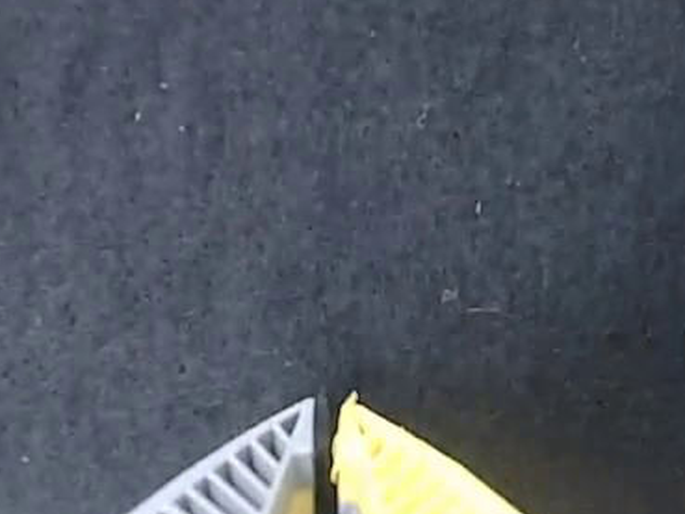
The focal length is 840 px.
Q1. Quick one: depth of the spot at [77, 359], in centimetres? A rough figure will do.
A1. 14 centimetres

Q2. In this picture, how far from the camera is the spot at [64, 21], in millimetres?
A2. 144 millimetres

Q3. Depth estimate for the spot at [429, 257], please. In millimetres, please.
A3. 133 millimetres

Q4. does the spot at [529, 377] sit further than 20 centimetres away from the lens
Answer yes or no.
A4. no

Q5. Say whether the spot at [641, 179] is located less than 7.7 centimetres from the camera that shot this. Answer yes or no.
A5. no

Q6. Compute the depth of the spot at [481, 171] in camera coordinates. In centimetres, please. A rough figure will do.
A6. 13 centimetres

